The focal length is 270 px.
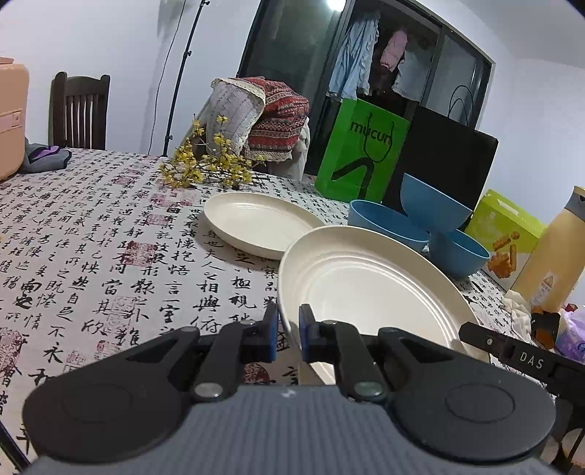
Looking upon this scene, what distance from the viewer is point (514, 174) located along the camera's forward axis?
7.010 feet

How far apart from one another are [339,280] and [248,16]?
2122 millimetres

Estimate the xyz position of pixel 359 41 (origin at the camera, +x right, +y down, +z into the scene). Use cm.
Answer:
(72.4, -209.8, 219.7)

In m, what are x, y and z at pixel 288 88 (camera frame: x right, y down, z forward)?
(-0.007, -0.766, 1.193)

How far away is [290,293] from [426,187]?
35.1 cm

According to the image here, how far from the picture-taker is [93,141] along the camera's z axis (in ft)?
2.98

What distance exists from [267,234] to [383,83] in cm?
308.7

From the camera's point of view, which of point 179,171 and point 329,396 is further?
point 179,171

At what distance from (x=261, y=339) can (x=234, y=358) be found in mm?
23

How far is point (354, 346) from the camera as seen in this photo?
0.09 metres

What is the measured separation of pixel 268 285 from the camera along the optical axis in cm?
32.0

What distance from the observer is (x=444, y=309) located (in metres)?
0.24

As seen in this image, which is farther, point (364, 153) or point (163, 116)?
point (163, 116)

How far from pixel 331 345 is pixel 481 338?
0.584 ft

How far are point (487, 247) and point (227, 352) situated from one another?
755 millimetres

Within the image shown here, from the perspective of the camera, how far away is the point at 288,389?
2.38 inches

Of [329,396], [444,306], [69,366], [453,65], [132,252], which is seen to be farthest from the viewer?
[453,65]

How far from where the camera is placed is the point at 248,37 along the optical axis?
1.58m

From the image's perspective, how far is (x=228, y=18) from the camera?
1.39m

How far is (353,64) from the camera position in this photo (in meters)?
2.30

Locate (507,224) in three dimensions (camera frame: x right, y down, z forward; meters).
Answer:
(0.562, -0.049, 0.541)

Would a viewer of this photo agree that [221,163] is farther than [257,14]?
No

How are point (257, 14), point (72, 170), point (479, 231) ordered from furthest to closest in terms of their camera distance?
point (257, 14) > point (479, 231) > point (72, 170)
